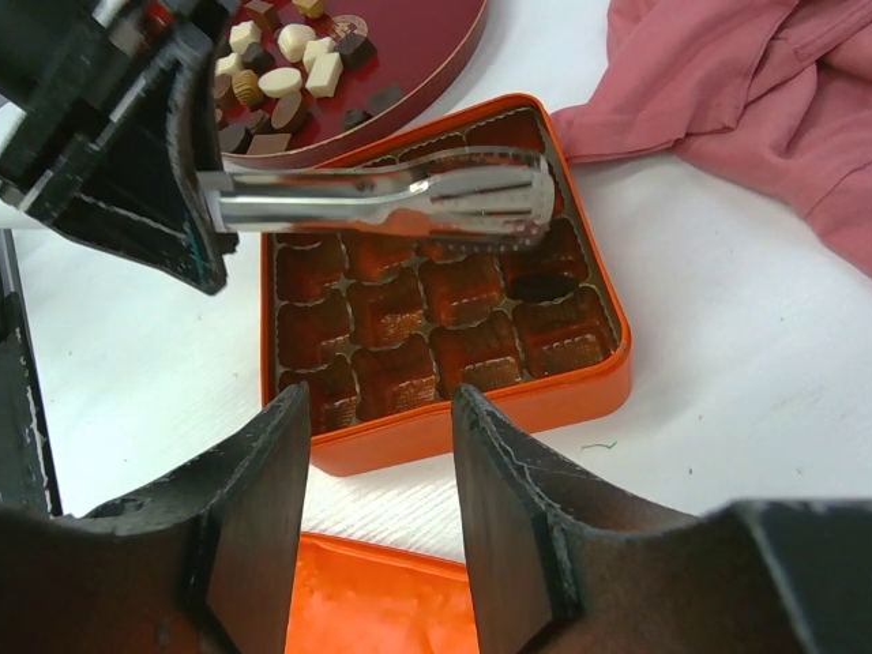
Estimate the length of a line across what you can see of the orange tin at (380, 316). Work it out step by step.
Actual size ≈ 18.1 cm
Edges: (262, 359), (593, 241)
Apparent size = √((593 − 262)² + (359 − 241)²) = 351 px
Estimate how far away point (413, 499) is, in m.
0.314
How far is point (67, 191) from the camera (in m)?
0.222
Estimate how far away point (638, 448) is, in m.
0.287
